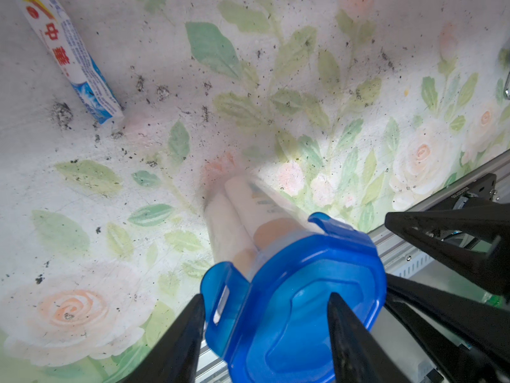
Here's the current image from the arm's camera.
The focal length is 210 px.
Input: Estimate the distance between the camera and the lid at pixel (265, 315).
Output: around 3.6 inches
